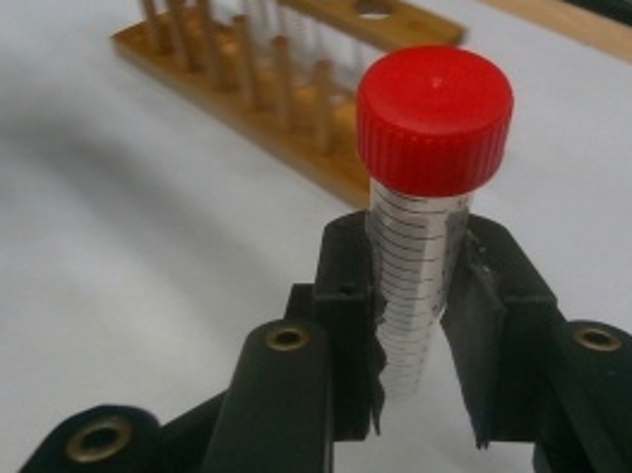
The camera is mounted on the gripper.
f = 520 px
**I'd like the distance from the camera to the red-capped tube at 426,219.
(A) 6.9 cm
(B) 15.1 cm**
(A) 6.9 cm

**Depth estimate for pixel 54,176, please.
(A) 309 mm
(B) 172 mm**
(A) 309 mm

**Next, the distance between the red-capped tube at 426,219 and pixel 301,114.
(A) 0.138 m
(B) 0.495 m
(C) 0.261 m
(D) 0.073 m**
(C) 0.261 m

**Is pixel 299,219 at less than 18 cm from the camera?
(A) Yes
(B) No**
(B) No

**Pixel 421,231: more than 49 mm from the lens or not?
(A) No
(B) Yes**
(B) Yes

